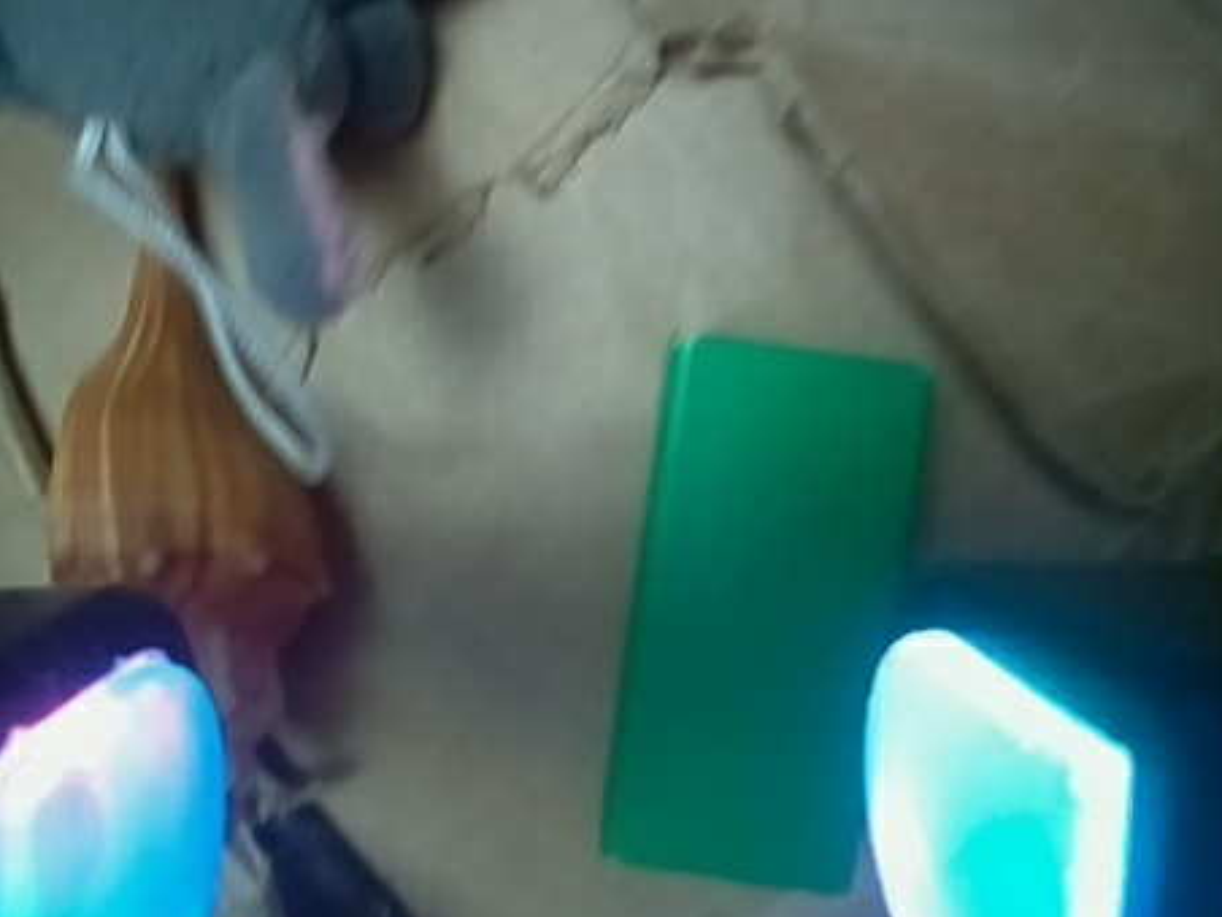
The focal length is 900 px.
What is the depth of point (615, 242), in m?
0.119
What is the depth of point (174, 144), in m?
0.092
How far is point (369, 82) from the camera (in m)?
0.113
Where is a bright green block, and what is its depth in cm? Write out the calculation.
Position in the image: (790, 450)
Edges: (724, 879), (806, 349)
Span in pixels = sqrt((806 - 724)^2 + (879 - 349)^2) = 536 px
Actual span: about 6.1 cm
Depth = focal length * actual span / span in pixels = 900 * 6.1 / 536 = 10.2 cm
